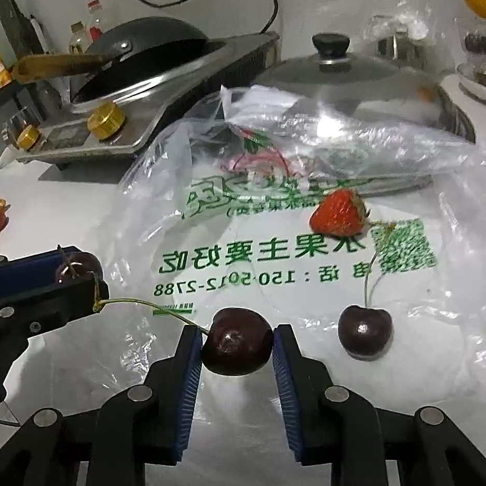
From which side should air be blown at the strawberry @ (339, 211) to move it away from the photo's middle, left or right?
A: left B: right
A
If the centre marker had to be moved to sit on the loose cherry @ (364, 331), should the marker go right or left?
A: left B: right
B
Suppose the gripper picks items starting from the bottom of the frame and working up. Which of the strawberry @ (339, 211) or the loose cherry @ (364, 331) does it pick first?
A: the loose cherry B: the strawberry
A
